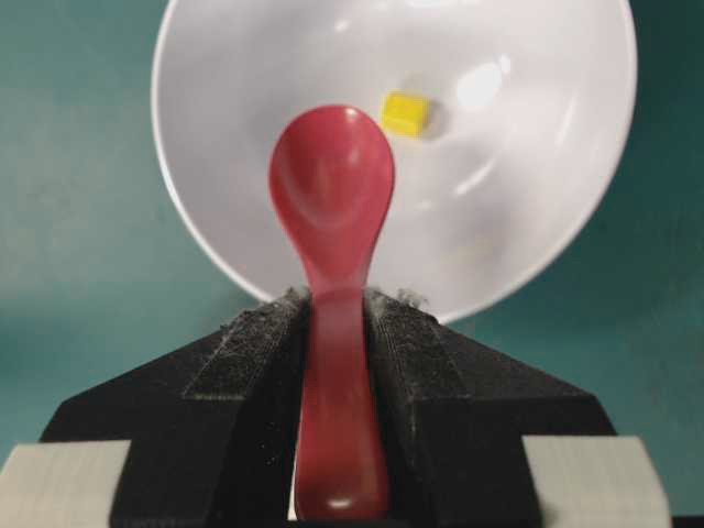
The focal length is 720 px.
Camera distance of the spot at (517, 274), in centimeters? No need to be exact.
roughly 21 cm
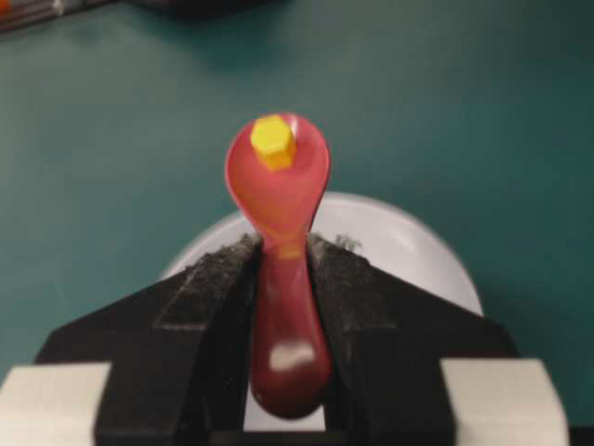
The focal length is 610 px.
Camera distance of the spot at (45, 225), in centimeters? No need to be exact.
roughly 42 cm
